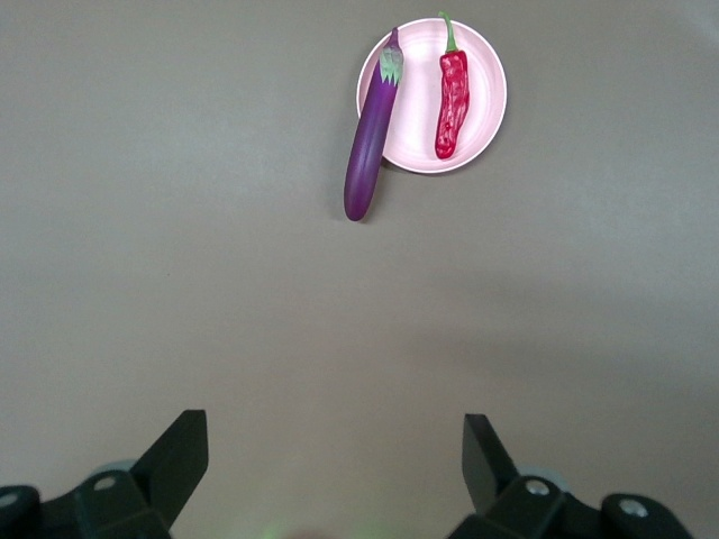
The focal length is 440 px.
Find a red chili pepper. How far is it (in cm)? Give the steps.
Location: (455, 79)
Edge pixels: (441, 85), (468, 86)
Span in the image = sqrt((468 - 441)^2 + (86 - 85)^2) = 27 px
True span ≈ 3.5 cm
Depth = focal length * true span / span in the image = 440 * 3.5 / 27 = 57.0 cm
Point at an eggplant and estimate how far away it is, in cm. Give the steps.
Location: (371, 137)
Edge pixels: (351, 219), (396, 28)
Span in the image = sqrt((396 - 351)^2 + (219 - 28)^2) = 196 px
True span ≈ 25.1 cm
Depth = focal length * true span / span in the image = 440 * 25.1 / 196 = 56.3 cm
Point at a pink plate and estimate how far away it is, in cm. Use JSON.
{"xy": [422, 38], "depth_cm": 58.2}
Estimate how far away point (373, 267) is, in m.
0.64
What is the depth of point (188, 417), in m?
0.14
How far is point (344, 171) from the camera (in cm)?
62.2
